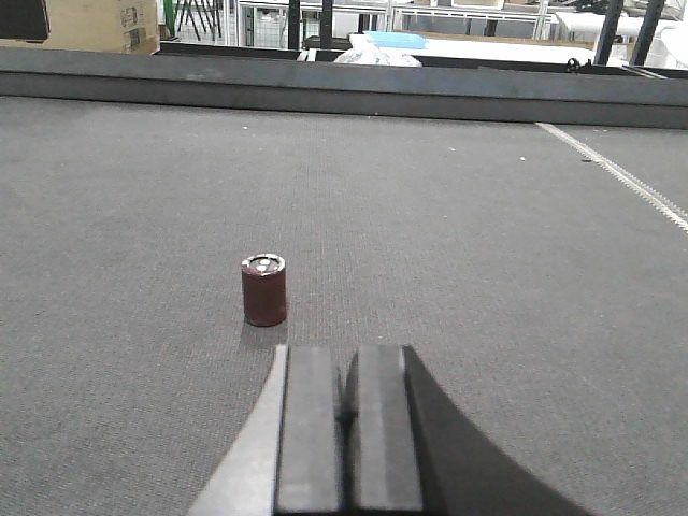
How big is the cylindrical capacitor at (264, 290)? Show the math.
True size ≈ 5.1 cm
Edge pixels: (263, 254), (265, 326)
Size in pixels = sqrt((265 - 263)^2 + (326 - 254)^2) = 72 px
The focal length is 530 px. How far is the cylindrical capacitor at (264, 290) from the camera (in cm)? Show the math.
Depth = focal length * true size / size in pixels = 530 * 5.1 / 72 = 37.5 cm
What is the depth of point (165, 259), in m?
0.458
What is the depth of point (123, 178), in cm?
61.5
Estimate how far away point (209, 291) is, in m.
0.416
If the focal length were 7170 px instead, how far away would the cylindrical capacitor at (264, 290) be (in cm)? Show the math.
Depth = focal length * true size / size in pixels = 7170 * 5.1 / 72 = 507.9 cm
